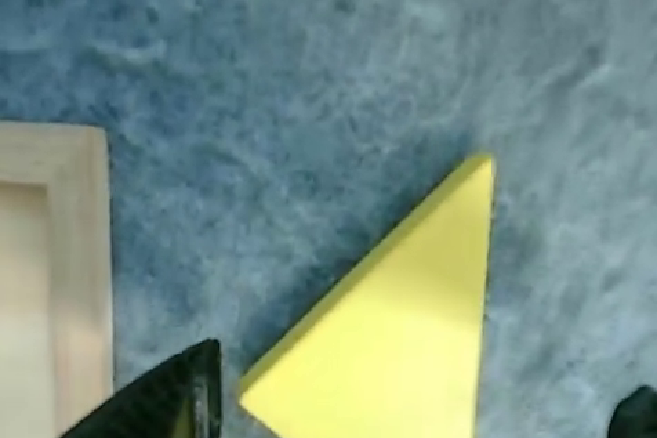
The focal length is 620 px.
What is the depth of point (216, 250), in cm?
12.8
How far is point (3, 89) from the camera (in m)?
0.12
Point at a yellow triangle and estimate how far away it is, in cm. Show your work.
Pixel: (392, 375)
Edges: (271, 349), (479, 364)
Size in the image = √((479 − 271)² + (364 − 349)²) = 209 px
Actual size ≈ 4.2 cm
Distance from the camera = focal length × actual size ÷ size in the image = 620 × 4.2 ÷ 209 = 12.5 cm
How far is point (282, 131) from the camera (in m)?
0.12
